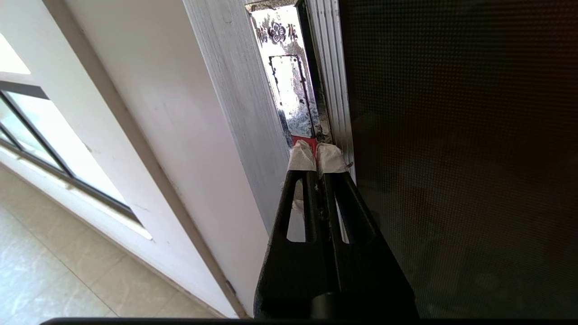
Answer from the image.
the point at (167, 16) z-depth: 42.1 centimeters.
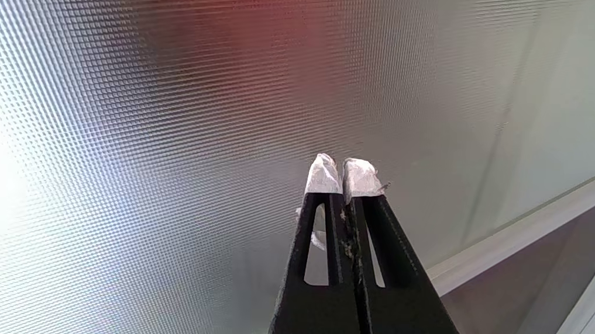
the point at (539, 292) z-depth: 48.3 centimeters.
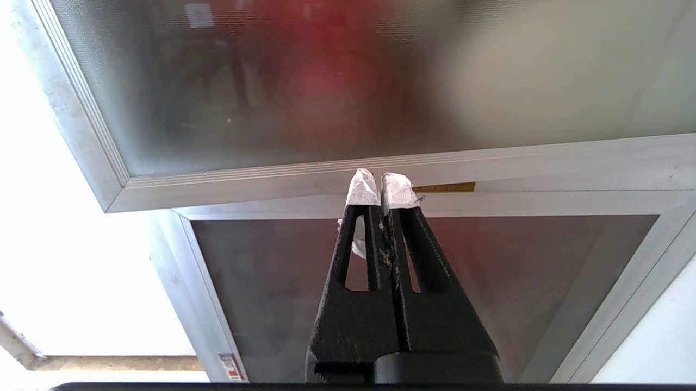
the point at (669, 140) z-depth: 34.4 centimeters.
